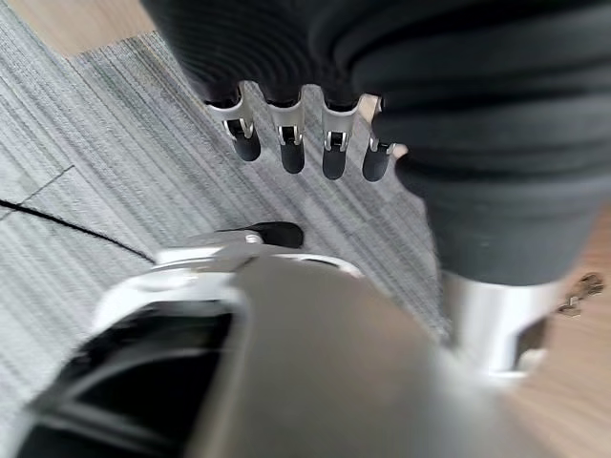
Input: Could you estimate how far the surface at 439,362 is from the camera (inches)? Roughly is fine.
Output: About 4 in from the camera.
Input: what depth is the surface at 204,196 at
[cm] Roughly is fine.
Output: About 60 cm.
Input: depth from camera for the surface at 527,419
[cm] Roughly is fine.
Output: About 45 cm from the camera.
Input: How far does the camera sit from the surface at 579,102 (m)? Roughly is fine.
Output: Estimated at 0.04 m.
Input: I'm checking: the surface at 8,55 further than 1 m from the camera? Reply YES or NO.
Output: NO
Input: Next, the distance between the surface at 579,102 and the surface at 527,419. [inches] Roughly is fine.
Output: 23 in or so.
